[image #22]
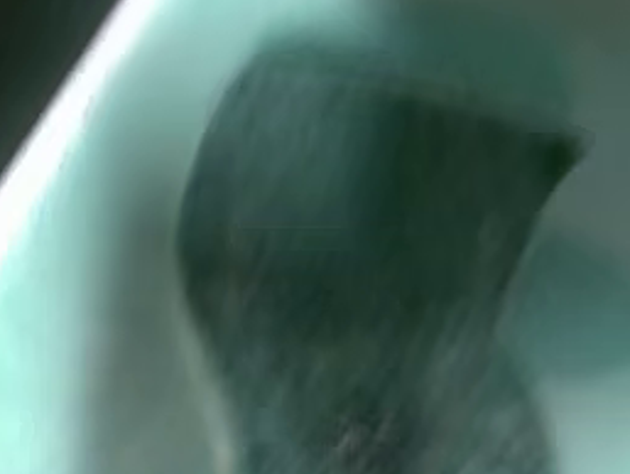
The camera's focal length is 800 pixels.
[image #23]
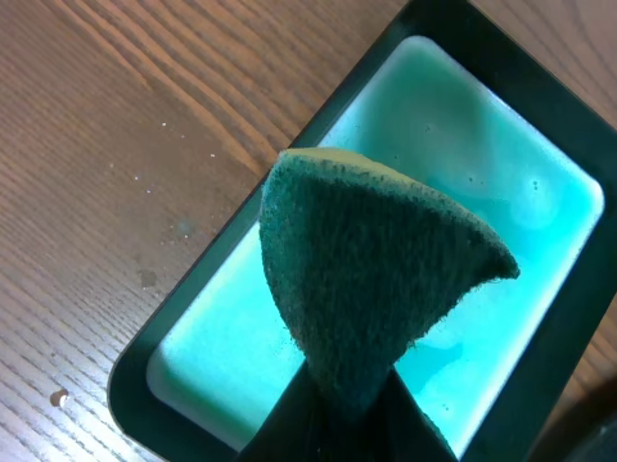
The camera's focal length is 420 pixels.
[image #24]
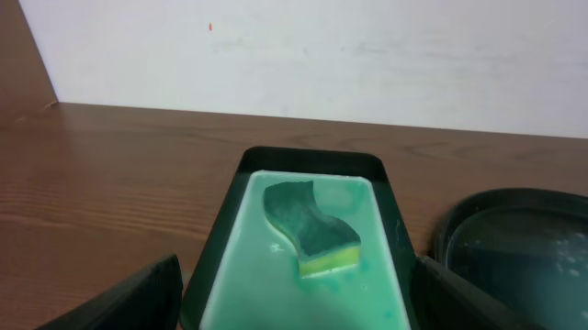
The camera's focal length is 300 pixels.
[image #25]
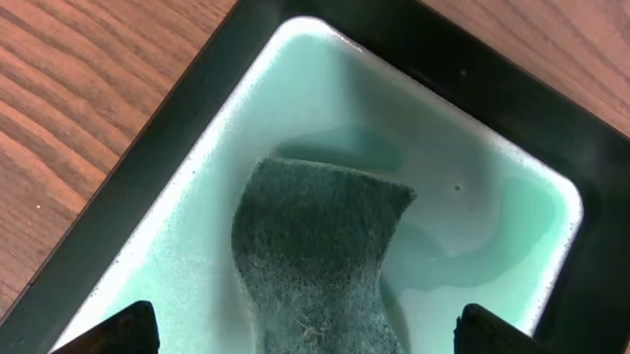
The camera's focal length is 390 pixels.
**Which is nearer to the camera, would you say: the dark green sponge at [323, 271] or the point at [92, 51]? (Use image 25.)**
The dark green sponge at [323, 271] is closest.

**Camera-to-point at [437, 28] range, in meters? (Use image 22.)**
The depth is 0.168 metres.

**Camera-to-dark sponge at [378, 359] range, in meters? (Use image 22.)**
Roughly 0.128 metres from the viewpoint.

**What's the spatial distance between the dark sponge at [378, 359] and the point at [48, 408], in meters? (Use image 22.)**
Roughly 0.065 metres in a straight line.

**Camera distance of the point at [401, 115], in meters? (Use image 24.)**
Close to 0.591 metres.

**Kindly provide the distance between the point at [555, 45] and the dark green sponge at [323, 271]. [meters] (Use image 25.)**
~0.177 metres

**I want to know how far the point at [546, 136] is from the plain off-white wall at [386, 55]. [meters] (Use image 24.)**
Just about 0.374 metres.

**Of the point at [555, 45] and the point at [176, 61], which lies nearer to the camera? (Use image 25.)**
The point at [176, 61] is the nearer one.

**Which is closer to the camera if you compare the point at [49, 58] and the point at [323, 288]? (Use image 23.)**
Going with the point at [323, 288].

